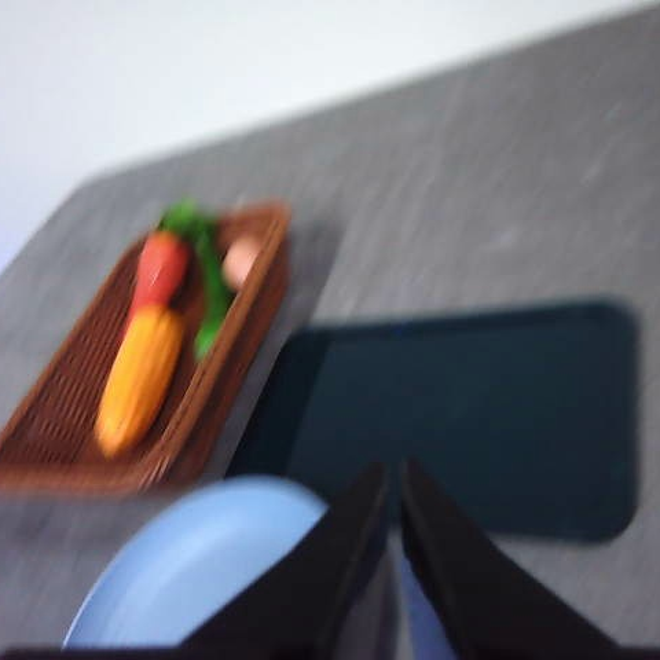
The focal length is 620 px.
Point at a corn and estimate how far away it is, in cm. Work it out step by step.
Position in the image: (142, 370)
Opposite edges: (110, 374), (165, 392)
Apparent size = √((165 − 110)² + (392 − 374)²) = 58 px
Real size ≈ 4.4 cm
Depth = focal length × real size / apparent size = 620 × 4.4 / 58 = 47.0 cm
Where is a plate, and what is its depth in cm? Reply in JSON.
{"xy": [216, 539], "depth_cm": 39.9}
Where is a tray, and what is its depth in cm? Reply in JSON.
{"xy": [44, 450], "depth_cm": 50.6}
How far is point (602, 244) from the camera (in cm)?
43.8
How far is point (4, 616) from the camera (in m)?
0.445
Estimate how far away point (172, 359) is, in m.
0.525
